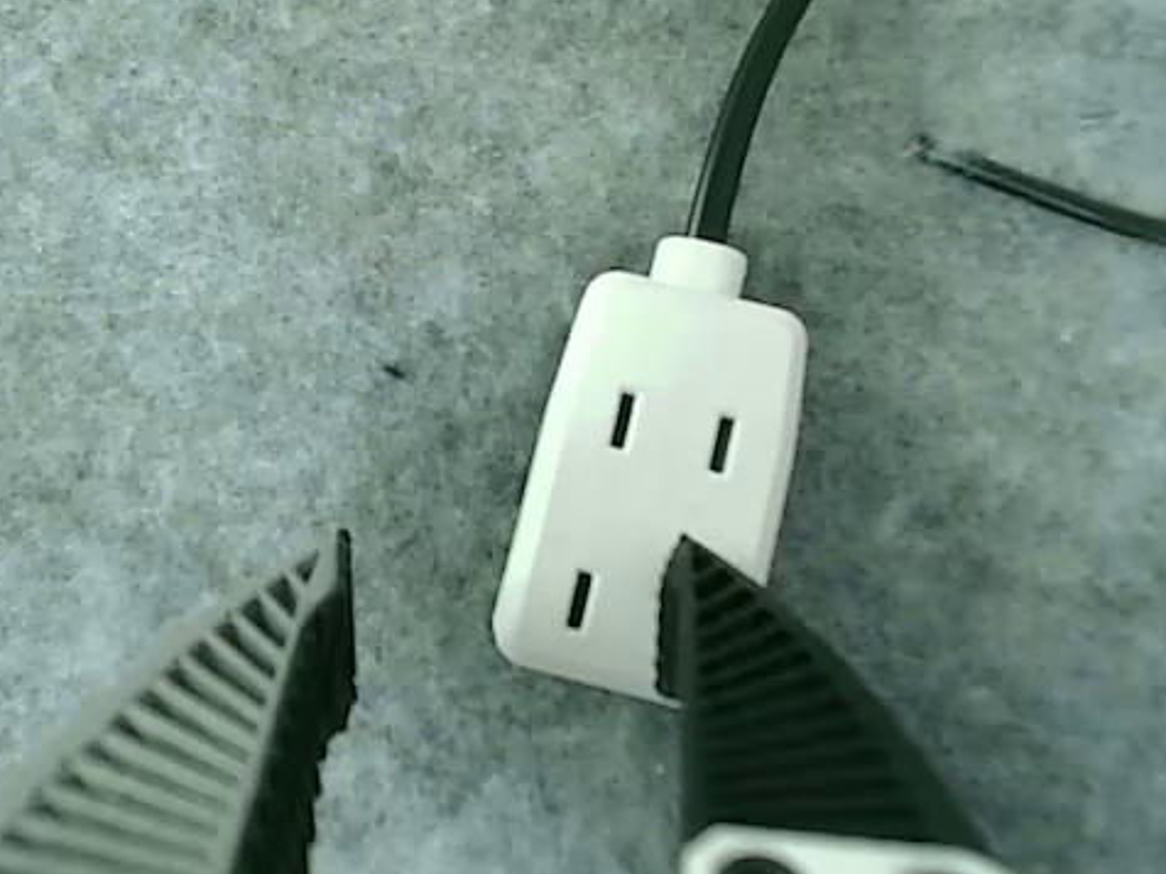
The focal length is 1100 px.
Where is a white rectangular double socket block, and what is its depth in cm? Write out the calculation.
Location: (672, 419)
Endpoints: (607, 689), (717, 242)
Size in the image = sqrt((717 - 607)^2 + (689 - 242)^2) = 460 px
Actual size: about 5.5 cm
Distance from the camera = focal length * actual size / size in the image = 1100 * 5.5 / 460 = 13.2 cm
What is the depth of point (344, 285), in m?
0.157
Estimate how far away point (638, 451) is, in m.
0.130
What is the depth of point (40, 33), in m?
0.166
